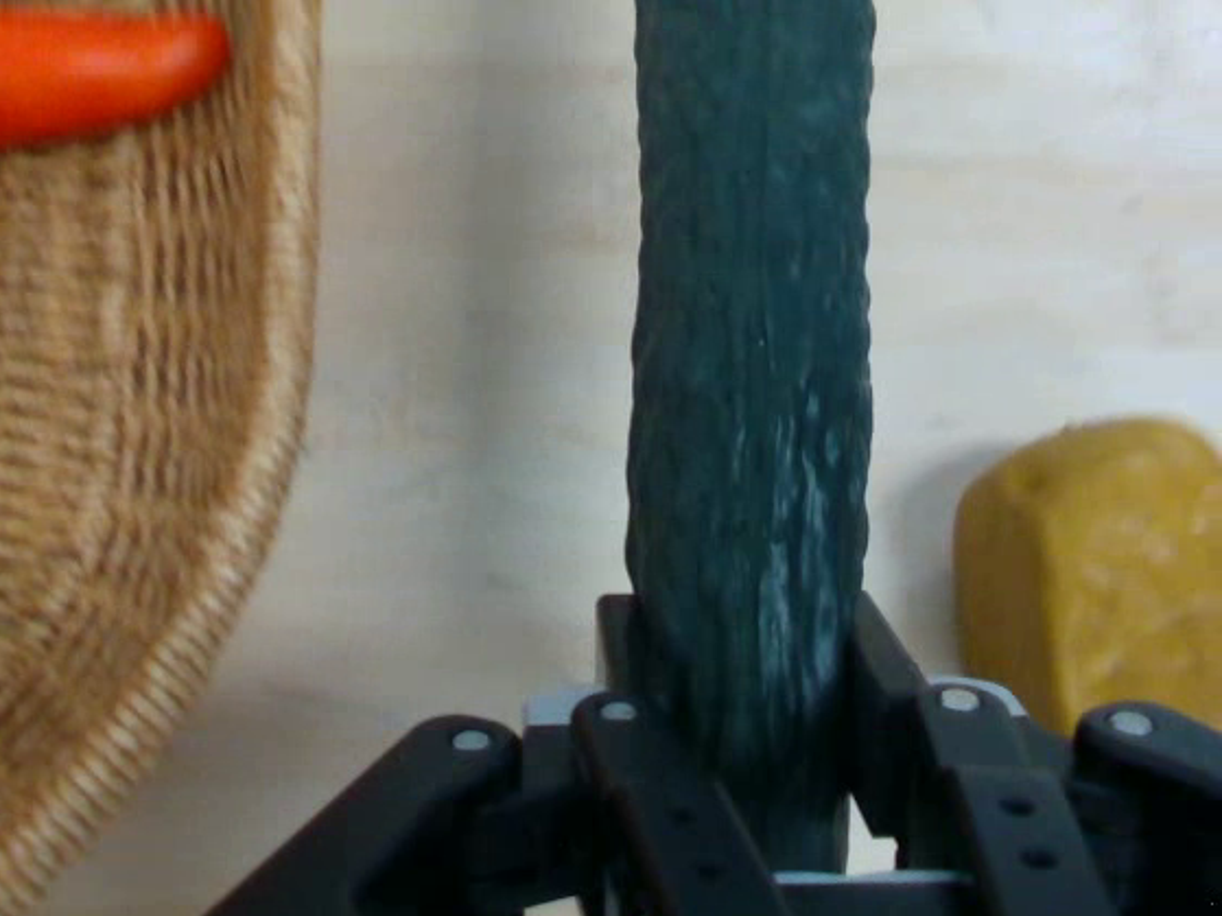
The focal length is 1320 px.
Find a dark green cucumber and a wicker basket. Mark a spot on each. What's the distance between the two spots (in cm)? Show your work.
Dark green cucumber: at (753, 390), depth ≈ 16.6 cm
Wicker basket: at (68, 333), depth ≈ 28.7 cm
Offset across the image ≈ 12.9 cm
Depth offset = 28.7 - 16.6 = 12.1 cm
Straight-line distance = √(offset across the image² + depth offset²) = √(12.9² + 12.1²) = 17.7 cm
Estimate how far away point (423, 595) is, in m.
0.284
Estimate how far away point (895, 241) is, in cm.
31.6
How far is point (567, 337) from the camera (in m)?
0.304
